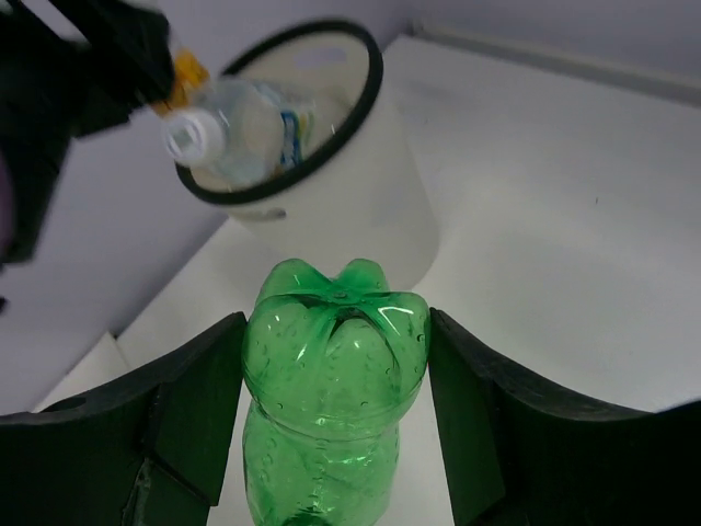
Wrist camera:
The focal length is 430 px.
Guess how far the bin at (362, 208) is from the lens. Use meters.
0.345

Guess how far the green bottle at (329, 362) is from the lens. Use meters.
0.116

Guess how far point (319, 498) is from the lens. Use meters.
0.135

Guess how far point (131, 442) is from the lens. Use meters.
0.071

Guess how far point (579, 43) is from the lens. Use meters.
0.542

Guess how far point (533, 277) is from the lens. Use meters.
0.448

